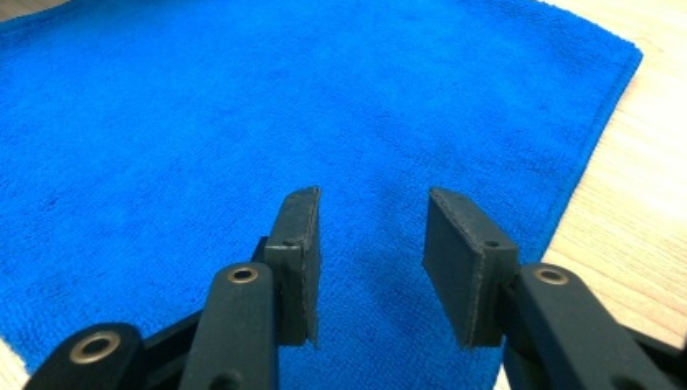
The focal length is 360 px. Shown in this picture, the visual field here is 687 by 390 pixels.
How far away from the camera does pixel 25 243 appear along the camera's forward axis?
0.140 meters

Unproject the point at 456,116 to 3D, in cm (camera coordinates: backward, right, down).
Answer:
(-17.3, 5.5, -3.8)

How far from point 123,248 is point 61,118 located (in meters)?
0.085

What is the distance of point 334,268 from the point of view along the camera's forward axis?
137 mm

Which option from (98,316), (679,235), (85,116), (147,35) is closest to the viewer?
(98,316)

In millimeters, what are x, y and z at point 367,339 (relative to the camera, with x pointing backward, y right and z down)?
(-124, 8, 50)

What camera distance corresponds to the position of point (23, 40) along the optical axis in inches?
7.98

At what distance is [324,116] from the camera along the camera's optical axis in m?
0.174

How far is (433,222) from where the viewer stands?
0.315 feet

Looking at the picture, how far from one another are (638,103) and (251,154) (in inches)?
7.70

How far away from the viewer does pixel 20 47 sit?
200 millimetres

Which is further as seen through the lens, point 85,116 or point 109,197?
point 85,116

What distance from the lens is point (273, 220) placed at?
0.481ft

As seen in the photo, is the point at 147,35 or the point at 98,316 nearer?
the point at 98,316

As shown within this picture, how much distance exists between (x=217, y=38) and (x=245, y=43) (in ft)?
0.057

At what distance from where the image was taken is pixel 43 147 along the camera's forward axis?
0.164 m

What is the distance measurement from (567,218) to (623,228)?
0.022 meters

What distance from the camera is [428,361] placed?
120 mm

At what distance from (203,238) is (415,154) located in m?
0.097

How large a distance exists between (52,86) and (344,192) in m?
0.164

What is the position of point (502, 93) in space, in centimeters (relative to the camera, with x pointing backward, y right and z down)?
(-18.1, 8.1, -5.2)

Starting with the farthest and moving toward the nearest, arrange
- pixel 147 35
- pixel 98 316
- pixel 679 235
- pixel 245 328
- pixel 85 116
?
pixel 147 35 > pixel 85 116 > pixel 679 235 > pixel 98 316 > pixel 245 328

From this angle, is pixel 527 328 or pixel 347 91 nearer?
pixel 527 328
